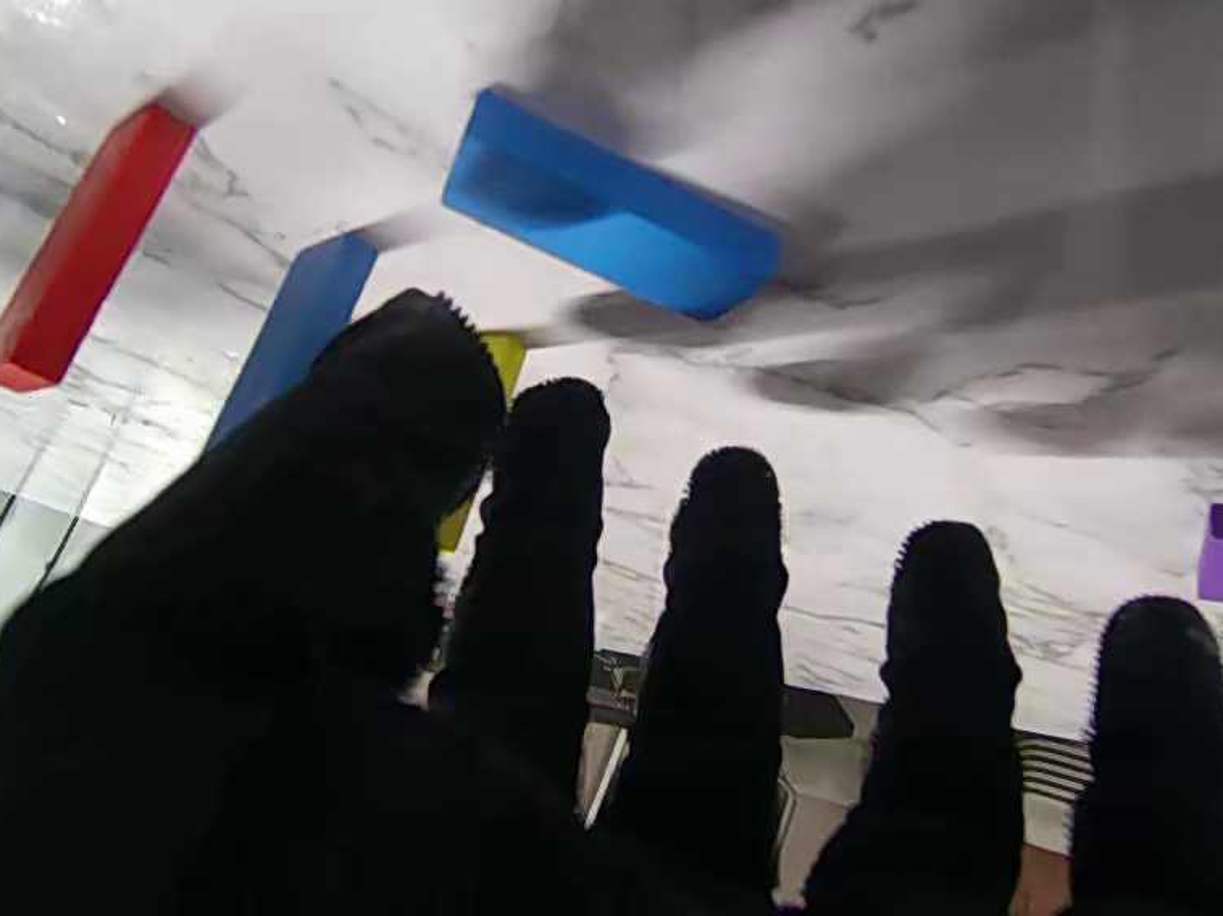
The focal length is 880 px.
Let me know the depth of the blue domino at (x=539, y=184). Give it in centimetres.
11.4 centimetres.
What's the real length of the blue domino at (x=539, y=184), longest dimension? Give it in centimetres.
4.3 centimetres.
